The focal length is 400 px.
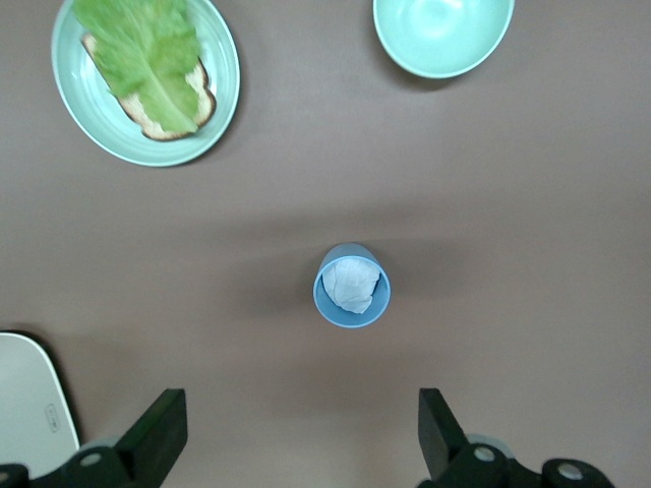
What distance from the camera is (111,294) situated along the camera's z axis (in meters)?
0.512

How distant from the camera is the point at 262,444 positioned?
1.886 ft

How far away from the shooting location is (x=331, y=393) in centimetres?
55.1

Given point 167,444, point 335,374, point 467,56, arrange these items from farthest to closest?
point 335,374, point 467,56, point 167,444

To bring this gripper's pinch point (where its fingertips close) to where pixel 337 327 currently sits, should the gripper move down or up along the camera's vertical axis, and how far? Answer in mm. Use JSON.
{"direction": "down", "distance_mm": 43}

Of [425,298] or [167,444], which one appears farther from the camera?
[425,298]

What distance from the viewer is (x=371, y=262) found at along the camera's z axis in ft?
1.382

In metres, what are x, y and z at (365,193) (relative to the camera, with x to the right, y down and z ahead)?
(0.045, -0.066, 0.477)

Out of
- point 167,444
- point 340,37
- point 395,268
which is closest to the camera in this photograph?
point 167,444

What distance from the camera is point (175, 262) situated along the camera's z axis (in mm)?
501

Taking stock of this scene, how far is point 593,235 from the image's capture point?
0.490 metres

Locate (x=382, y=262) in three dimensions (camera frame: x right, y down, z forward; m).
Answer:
(0.069, 0.018, 0.501)

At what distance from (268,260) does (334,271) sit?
0.108 m

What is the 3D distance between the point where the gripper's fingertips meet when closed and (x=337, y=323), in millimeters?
255

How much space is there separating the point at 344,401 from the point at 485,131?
399mm

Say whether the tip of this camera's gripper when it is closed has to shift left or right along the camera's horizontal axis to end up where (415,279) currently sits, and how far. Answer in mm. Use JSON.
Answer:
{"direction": "right", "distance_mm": 122}

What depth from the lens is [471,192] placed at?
1.563ft

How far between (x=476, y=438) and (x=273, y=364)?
298 millimetres

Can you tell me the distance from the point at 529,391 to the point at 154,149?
586 mm

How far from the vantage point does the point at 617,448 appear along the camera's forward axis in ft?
1.886

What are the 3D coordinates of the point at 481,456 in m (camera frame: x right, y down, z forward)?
(0.040, 0.054, 0.102)

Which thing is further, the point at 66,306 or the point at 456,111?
the point at 66,306

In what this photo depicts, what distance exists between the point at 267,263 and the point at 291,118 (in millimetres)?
179

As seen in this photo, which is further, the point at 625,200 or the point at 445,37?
the point at 625,200

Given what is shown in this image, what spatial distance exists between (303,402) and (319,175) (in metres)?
0.316

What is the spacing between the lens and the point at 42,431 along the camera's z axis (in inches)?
19.94

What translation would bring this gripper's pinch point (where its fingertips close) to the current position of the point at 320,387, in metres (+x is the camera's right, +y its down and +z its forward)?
(-0.001, 0.132, 0.385)
